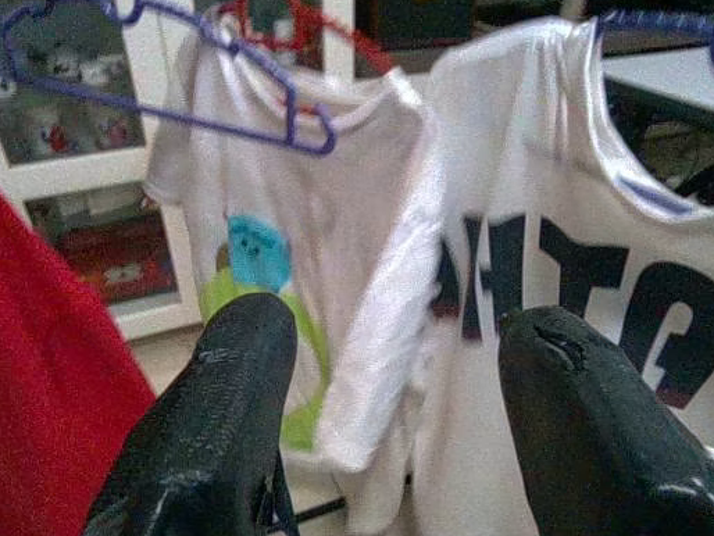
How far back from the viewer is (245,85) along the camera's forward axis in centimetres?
46.0

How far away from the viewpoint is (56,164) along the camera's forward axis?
1.01 meters

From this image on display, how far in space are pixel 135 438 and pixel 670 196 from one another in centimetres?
32.4

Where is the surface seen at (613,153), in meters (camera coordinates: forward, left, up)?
(0.317, -0.143, 0.064)

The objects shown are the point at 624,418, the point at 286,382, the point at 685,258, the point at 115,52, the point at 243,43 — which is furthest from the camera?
the point at 115,52

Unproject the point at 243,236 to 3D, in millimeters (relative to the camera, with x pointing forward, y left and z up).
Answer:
(541, 108, 29)

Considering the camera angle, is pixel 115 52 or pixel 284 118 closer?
pixel 284 118

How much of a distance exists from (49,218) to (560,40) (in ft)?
3.54

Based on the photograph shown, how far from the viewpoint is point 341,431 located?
38.9cm

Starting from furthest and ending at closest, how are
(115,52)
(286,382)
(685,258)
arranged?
1. (115,52)
2. (685,258)
3. (286,382)

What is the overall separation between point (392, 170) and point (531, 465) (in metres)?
0.37

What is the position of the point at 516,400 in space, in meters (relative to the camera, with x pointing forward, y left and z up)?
(0.094, -0.027, -0.022)

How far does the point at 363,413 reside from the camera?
0.39 m

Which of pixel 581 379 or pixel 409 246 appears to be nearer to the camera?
pixel 581 379

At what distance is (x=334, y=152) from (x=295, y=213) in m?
0.08

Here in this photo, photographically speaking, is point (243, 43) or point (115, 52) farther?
point (115, 52)

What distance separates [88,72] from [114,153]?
15.1cm

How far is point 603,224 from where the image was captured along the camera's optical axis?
338mm

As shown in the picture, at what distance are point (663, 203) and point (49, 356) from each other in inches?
14.44

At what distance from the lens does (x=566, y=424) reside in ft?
0.24

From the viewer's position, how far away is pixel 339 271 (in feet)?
1.72

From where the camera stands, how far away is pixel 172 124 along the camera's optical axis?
1.644ft

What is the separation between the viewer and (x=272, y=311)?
9.5cm
